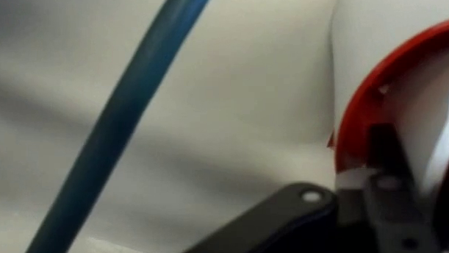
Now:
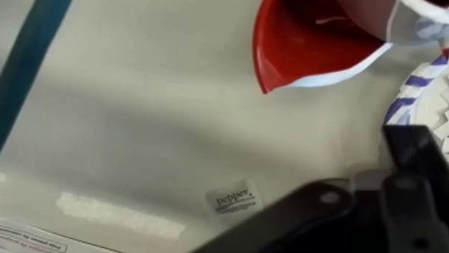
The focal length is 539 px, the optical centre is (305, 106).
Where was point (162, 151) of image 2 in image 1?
[217, 203]
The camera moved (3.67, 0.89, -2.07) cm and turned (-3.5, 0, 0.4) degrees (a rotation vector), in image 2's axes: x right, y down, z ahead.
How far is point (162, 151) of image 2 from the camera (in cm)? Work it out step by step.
In image 1: (217, 203)
Lens distortion: small
With the camera's turn undone = (217, 203) rotated by (3.5, 0, -0.4) degrees = (218, 170)
Disparity in x = 218 − 162 = 56 px
Pixels from centre = 218 − 305 = -87 px
Depth = (focal length × move right − pixels from centre × move ahead) ÷ disparity = (539 × 3.67 − (-87) × (-2.07)) ÷ 56 = (1978.13 − 180.09) ÷ 56 = 1798.04 ÷ 56 = 32.1 cm
